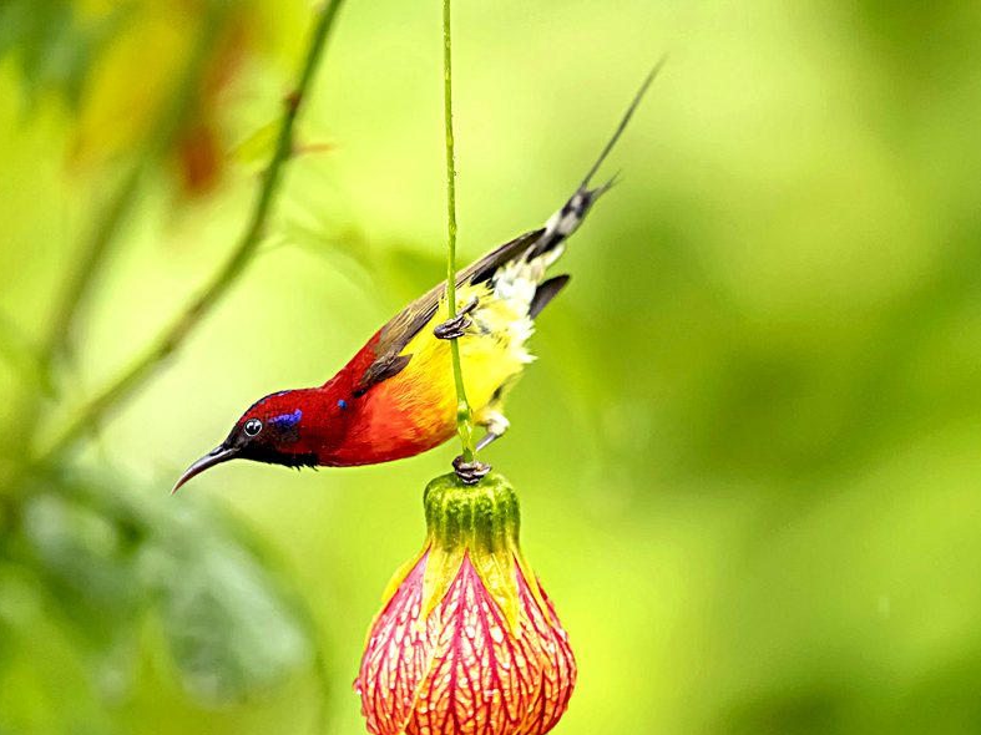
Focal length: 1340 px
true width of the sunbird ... 37 millimeters
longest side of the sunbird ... 135 millimeters
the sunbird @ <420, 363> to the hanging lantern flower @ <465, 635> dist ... 61 millimeters
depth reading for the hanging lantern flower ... 252 millimeters
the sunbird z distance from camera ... 283 millimeters
